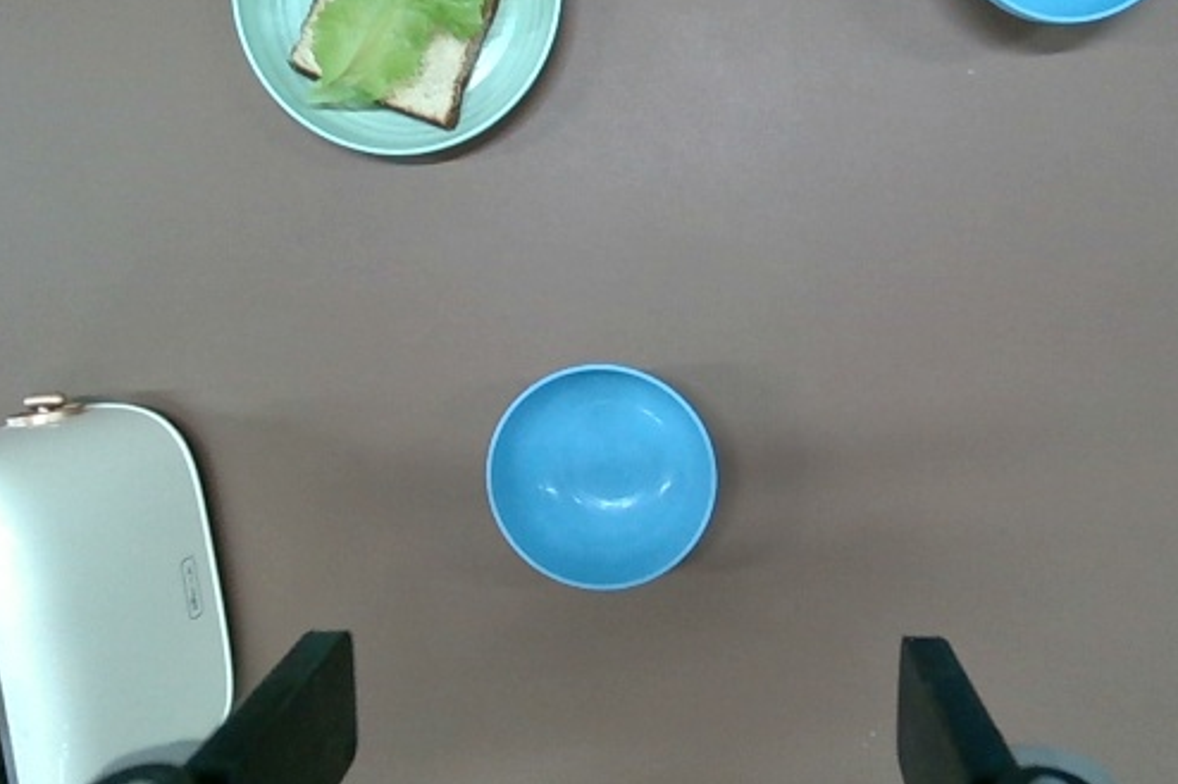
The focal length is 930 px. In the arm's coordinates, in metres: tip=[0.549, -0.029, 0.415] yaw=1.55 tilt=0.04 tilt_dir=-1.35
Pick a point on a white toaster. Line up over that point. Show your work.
White toaster: at (75, 644)
Going straight down, the gripper lands at: (697, 342)
Error right in the image ≈ -0.310 m
Error up in the image ≈ -0.130 m
Image right, in the arm's axes = (cos(yaw), sin(yaw)) = (cos(1.55), sin(1.55)) = (0.021, 1.000)
Image up, in the arm's axes = (-sin(yaw), cos(yaw)) = (-1.000, 0.021)
Move = error right × image right + error up × image up = -0.310 × (0.021, 1.000) + (-0.130) × (-1.000, 0.021) = (0.123, -0.313) m
Target = tip + move = (0.549, -0.029) + (0.123, -0.313) = (0.672, -0.342) m
Length of the move = √(0.123² + (-0.313)²) = 0.336 m
Lined up before the move (within 0.02 m)? 0.336 ≥ 0.02, so no
